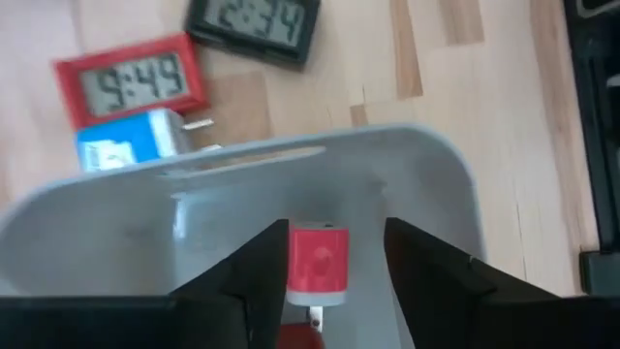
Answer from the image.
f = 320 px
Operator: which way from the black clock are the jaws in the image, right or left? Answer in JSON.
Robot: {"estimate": "right"}
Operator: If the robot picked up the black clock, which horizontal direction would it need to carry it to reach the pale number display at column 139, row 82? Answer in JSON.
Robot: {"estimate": "left"}
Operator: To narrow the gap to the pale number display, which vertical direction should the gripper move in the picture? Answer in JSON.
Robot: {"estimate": "up"}
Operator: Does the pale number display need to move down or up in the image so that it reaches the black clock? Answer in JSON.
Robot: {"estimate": "up"}
